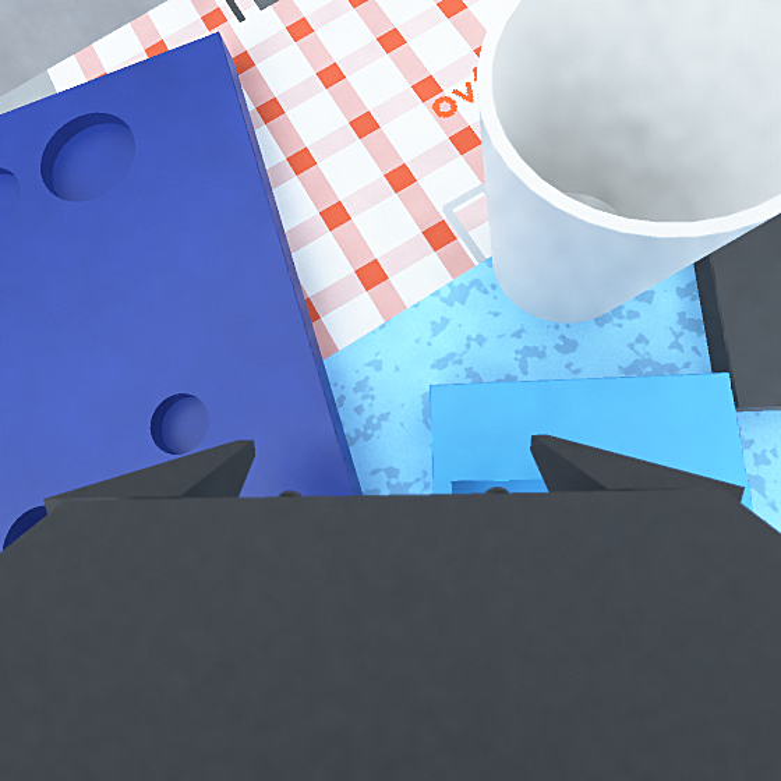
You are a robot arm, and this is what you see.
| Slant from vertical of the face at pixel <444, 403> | 90° |
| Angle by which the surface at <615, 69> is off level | 81° |
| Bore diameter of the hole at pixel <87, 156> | 0.042 meters |
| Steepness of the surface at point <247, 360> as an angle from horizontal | 0° |
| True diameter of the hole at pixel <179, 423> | 0.021 meters |
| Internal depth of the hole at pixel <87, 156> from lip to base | 0.006 meters |
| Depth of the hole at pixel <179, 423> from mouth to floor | 0.007 meters |
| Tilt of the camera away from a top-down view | 13° |
